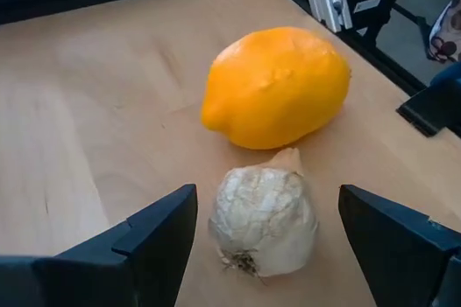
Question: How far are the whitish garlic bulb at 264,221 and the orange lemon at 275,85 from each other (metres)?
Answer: Roughly 0.056 m

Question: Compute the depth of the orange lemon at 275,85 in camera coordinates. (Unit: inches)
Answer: Roughly 4.5 in

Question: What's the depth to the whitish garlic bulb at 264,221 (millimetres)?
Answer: Roughly 88 mm

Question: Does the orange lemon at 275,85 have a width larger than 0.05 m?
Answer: Yes

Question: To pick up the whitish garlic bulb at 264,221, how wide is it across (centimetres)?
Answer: Roughly 3.5 cm

